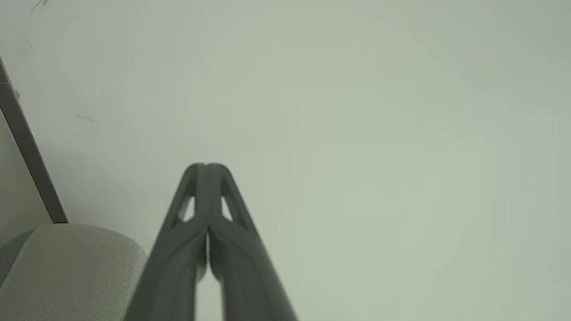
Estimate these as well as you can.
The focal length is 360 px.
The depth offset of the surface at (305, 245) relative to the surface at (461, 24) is 34 cm.
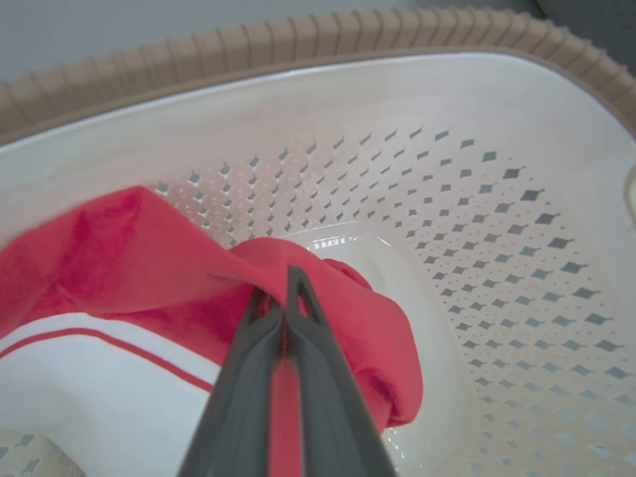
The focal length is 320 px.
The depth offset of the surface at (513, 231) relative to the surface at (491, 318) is -3 cm.
